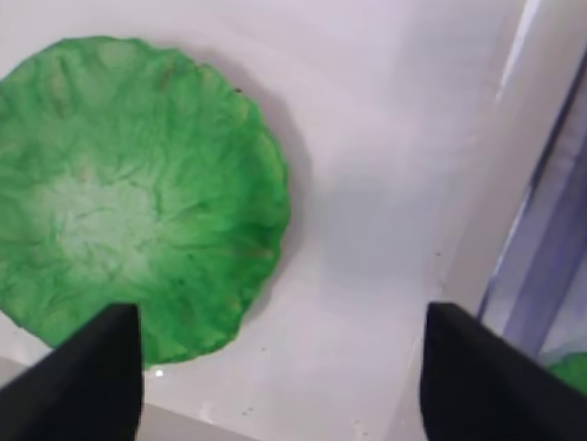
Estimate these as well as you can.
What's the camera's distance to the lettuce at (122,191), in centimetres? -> roughly 22.1 centimetres
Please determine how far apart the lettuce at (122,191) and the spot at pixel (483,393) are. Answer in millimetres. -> roughly 161 millimetres
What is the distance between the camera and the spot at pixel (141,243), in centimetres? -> roughly 22.6 centimetres
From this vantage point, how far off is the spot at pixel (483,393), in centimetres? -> roughly 9.2 centimetres
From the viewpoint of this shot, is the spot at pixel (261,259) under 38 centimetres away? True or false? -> true
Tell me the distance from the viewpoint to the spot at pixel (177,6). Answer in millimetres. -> roughly 222 millimetres
